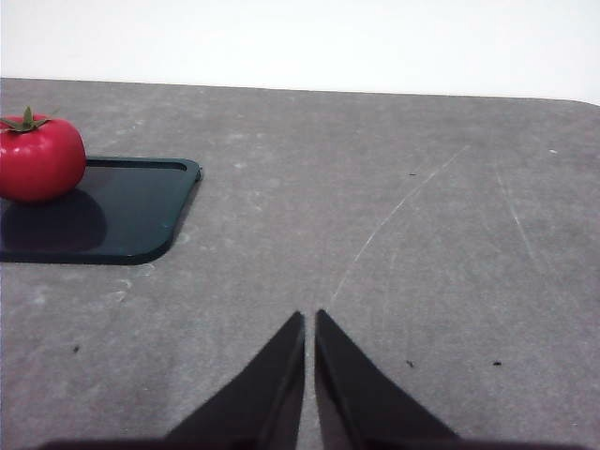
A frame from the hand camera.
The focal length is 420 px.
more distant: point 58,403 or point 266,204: point 266,204
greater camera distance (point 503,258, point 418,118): point 418,118
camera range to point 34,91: 0.614 m
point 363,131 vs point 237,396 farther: point 363,131
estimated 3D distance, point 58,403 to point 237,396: 0.192 m
